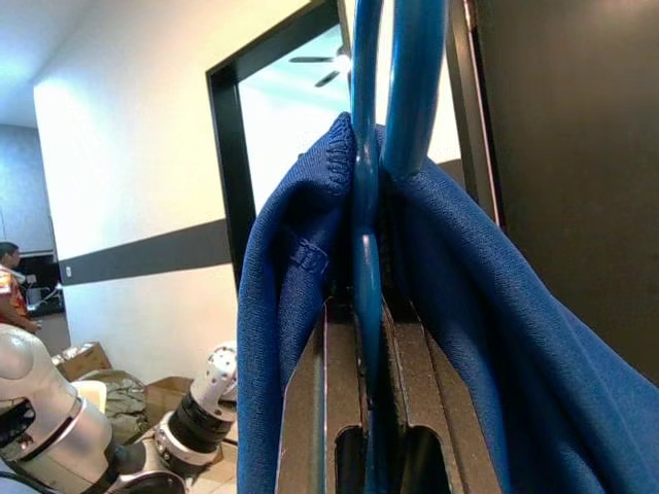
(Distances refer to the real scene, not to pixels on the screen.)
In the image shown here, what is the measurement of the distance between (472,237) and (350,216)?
2.6cm

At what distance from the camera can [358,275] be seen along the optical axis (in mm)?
88

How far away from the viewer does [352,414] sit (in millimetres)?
65

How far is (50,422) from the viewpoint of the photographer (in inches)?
12.84

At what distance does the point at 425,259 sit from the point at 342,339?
0.091 ft

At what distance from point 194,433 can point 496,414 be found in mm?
352

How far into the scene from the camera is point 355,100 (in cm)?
9.0

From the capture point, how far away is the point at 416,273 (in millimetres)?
95

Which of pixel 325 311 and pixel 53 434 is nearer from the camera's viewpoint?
pixel 325 311

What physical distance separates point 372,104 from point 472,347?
0.057 m

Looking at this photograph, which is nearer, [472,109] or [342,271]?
[342,271]

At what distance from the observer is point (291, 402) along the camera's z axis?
0.225 feet

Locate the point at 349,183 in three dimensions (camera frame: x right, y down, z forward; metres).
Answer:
(0.005, -0.013, 0.092)

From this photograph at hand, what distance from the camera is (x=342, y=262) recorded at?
98 mm

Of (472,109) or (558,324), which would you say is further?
(472,109)

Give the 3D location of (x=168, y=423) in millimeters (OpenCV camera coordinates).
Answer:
(-144, 165, 375)

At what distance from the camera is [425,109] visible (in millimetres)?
71

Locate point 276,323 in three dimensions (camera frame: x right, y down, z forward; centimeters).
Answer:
(-1.1, 1.8, 9.3)

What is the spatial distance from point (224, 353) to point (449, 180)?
0.333 metres

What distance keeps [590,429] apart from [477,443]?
35 mm

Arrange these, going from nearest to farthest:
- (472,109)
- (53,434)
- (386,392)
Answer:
(386,392)
(53,434)
(472,109)

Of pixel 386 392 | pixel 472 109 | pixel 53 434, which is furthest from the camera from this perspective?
pixel 472 109

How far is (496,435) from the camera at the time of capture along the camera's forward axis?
0.281 feet
